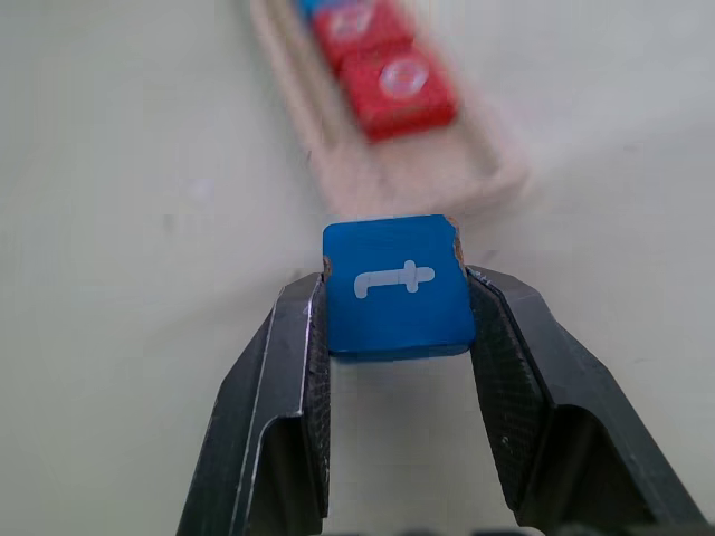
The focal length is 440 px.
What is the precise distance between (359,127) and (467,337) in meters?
0.079

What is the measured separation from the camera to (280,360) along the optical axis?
0.067 meters

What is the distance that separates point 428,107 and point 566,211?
0.165 feet

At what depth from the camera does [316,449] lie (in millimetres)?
63

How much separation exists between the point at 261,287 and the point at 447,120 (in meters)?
0.077

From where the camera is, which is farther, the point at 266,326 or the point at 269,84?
the point at 269,84

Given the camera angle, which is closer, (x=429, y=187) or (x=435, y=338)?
(x=435, y=338)

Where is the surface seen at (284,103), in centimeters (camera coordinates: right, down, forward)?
(-2.3, -5.6, 14.8)

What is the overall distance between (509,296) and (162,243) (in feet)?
0.317

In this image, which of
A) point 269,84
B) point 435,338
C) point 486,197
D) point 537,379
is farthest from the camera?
point 269,84

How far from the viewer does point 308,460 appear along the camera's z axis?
2.45 inches

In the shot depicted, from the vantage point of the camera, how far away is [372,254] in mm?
98

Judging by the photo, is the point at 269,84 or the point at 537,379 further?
the point at 269,84

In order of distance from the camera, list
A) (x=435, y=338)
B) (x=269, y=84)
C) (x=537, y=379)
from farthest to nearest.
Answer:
(x=269, y=84) → (x=435, y=338) → (x=537, y=379)

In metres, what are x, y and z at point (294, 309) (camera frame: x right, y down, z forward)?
(-0.010, 0.008, 0.079)

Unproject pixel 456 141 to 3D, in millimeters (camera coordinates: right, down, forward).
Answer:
(32, -39, 134)

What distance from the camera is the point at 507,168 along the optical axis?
0.421ft

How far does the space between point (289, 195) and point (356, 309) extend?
52 millimetres

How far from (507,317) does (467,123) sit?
0.278 feet

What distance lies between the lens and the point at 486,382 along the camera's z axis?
0.080 meters

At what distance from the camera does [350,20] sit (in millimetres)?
152

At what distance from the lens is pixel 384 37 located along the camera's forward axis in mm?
146

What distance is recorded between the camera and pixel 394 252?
0.098 meters
